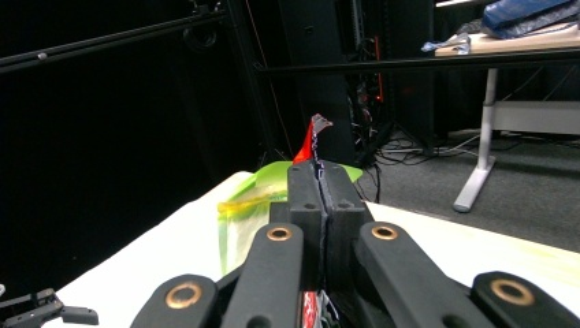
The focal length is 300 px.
Based on this photo, what's the distance between the point at (222, 99) and the point at (493, 22), in feet?
3.8
Between the point at (216, 159) and the point at (132, 172), which is nearer the lens?
point at (132, 172)
checking depth order, the point at (312, 52) or the point at (110, 22) nearer the camera?
point at (110, 22)
Taking depth into account, what's the distance between the point at (216, 159) and the point at (110, 22), in feet?
2.4
How far into the scene is the point at (168, 71), counting from the camera, in feet?
4.1
Depth estimate for the point at (493, 22), please. In feet, please.
3.4
